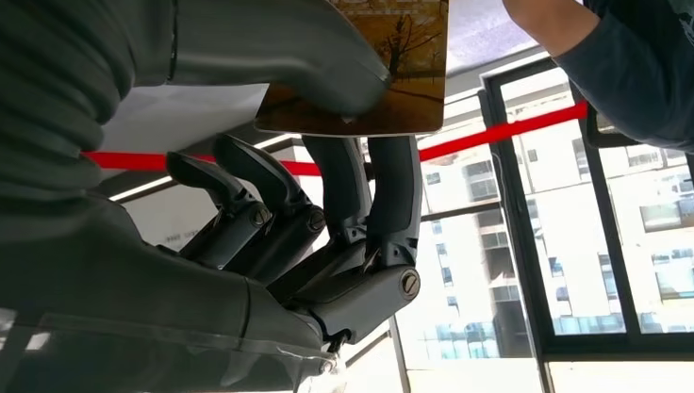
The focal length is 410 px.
Seen from the camera, pixel (652, 82) lies at a depth of 0.532 m.
Seen from the camera, pixel (677, 95) lies at a depth of 0.539 m.
Seen from the camera, pixel (688, 37) lies at a depth of 0.525 m.
